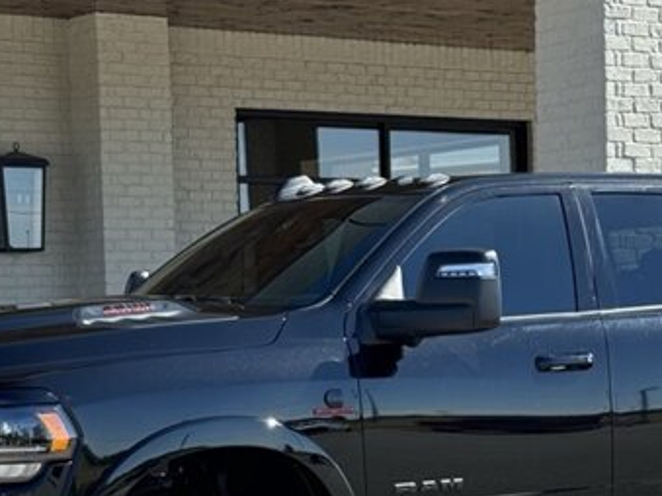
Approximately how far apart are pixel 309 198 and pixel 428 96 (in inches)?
394

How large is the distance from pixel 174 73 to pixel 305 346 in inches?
392

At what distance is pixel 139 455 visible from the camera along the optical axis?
254 inches

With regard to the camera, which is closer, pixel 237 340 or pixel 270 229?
pixel 237 340

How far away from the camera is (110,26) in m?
15.8

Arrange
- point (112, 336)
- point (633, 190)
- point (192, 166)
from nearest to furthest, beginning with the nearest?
1. point (112, 336)
2. point (633, 190)
3. point (192, 166)

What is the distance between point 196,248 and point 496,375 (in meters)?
1.75

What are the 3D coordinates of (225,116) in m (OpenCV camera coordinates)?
(-0.89, -1.12, 16.91)

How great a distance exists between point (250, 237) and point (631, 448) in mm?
1760

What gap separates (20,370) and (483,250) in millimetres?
1845

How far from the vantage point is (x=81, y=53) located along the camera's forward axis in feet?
52.3

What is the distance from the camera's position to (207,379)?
6.61 m

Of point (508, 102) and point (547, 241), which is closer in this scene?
point (547, 241)

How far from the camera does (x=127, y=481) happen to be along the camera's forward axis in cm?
644

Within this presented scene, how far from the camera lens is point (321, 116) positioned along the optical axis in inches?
690

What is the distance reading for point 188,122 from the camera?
1668 cm

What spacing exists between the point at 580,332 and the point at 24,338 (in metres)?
2.12

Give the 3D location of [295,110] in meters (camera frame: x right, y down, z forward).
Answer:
(-0.30, -1.20, 17.31)

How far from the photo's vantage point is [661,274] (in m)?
7.74

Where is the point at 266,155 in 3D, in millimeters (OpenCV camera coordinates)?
(-561, -810, 17392)

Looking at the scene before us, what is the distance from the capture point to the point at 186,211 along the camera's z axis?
54.8 ft

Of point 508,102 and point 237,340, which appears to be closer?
point 237,340

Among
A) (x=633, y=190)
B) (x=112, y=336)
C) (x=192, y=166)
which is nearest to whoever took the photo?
(x=112, y=336)
